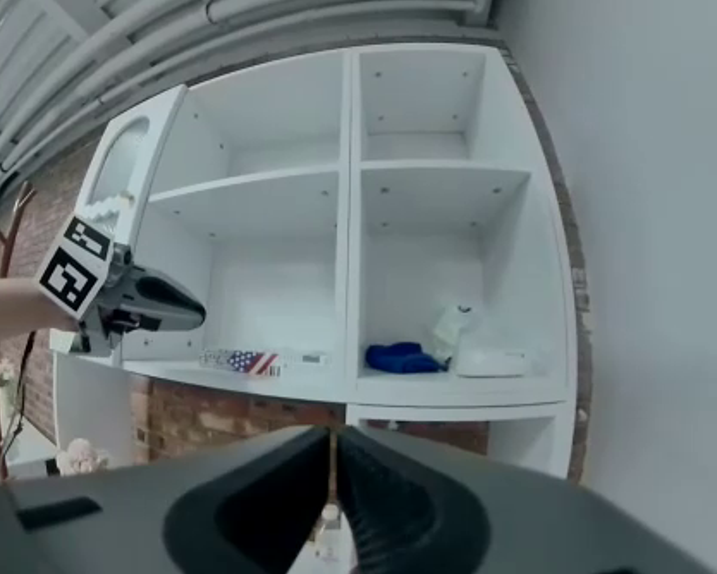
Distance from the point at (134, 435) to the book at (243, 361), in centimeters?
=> 69.2
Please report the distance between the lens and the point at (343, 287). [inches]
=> 12.9
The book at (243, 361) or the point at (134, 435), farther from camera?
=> point at (134, 435)
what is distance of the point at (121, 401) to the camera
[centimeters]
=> 53.3
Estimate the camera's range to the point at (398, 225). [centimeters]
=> 54.0
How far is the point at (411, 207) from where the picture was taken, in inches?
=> 18.1
